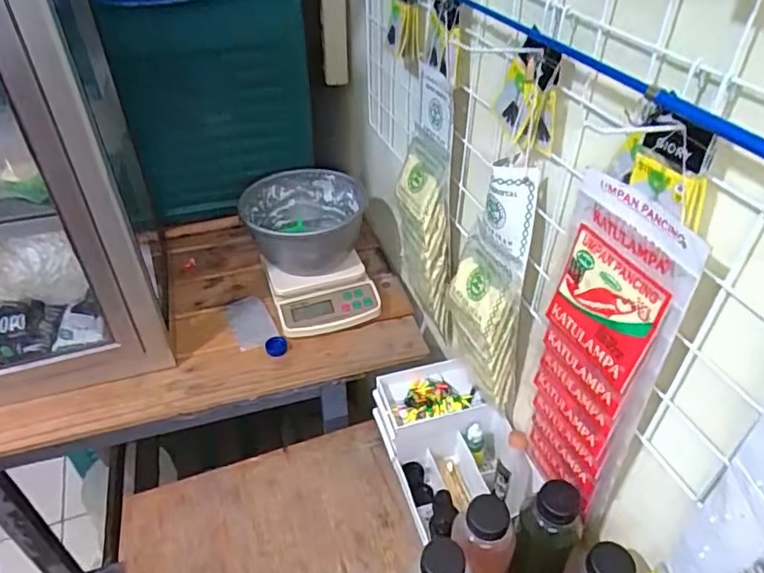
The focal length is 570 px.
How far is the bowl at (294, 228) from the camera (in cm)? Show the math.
Edge pixels: (238, 208), (366, 208)
Actual size ≈ 20.5 cm
Apparent size = 366 − 238 = 128 px
Distance from the camera = focal length × actual size ÷ apparent size = 570 × 20.5 ÷ 128 = 91.3 cm
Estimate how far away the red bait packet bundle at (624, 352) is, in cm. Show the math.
Edge pixels: (643, 194), (547, 479)
Actual size ≈ 26.5 cm
Apparent size = √((643 − 547)² + (479 − 194)²) = 301 px
Distance from the camera = focal length × actual size ÷ apparent size = 570 × 26.5 ÷ 301 = 50.2 cm
